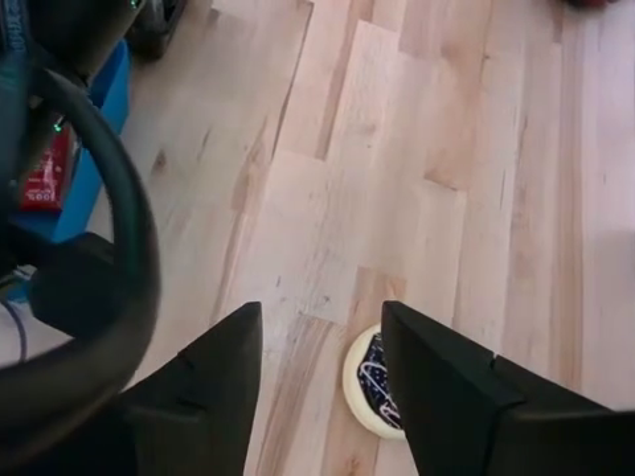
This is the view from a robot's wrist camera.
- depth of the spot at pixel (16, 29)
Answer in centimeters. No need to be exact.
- 13 cm.
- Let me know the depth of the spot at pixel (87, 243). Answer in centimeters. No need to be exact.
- 15 cm.
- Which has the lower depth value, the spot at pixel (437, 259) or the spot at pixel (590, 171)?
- The spot at pixel (437, 259).
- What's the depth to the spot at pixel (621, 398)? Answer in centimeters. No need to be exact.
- 38 cm.
